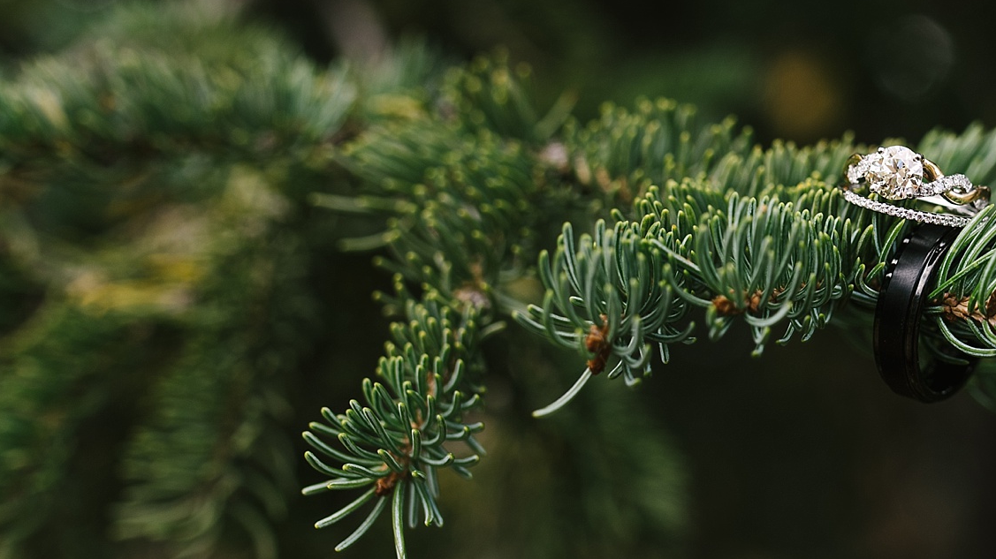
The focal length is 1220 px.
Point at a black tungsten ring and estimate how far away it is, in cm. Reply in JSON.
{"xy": [910, 318], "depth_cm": 15.0}
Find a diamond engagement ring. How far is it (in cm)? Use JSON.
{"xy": [912, 185], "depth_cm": 16.6}
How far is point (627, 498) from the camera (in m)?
0.233
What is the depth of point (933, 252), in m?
0.155
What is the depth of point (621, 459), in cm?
23.0
